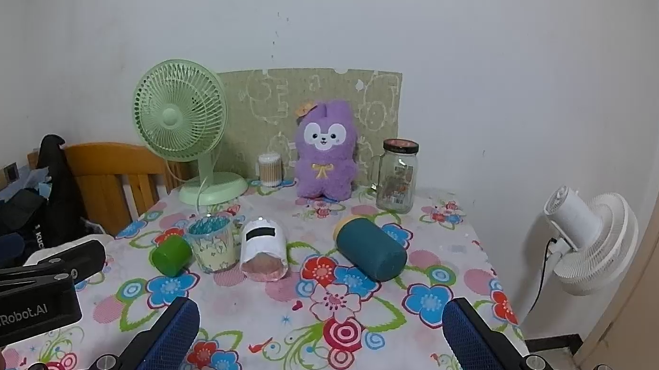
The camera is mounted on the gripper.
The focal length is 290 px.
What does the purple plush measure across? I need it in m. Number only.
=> 0.123
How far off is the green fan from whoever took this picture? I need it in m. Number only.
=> 0.478
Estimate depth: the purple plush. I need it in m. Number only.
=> 0.612
